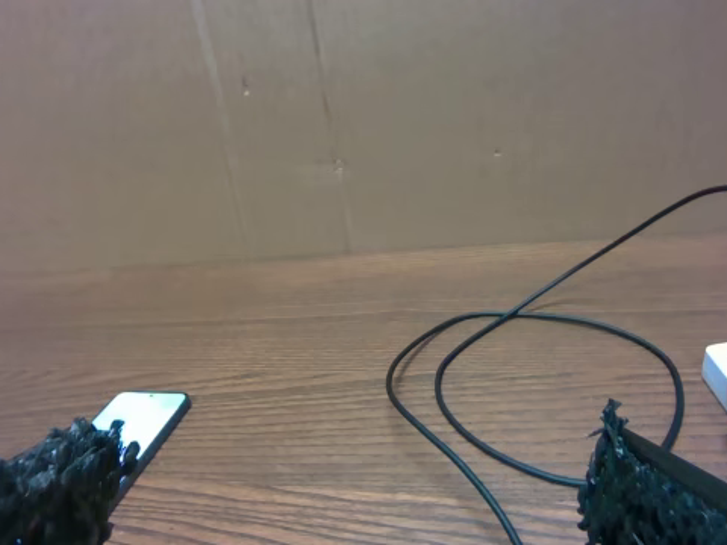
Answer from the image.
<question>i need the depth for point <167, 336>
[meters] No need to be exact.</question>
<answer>Somewhere near 0.53 m.</answer>
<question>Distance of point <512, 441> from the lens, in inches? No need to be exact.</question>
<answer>I'd say 13 in.</answer>
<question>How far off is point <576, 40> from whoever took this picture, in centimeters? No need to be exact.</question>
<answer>Roughly 51 cm from the viewpoint.</answer>
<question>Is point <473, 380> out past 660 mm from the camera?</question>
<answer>Nope.</answer>
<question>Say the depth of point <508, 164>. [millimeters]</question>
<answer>Point <508, 164> sits about 577 mm away.</answer>
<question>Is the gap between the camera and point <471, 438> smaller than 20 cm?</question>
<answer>Nope.</answer>
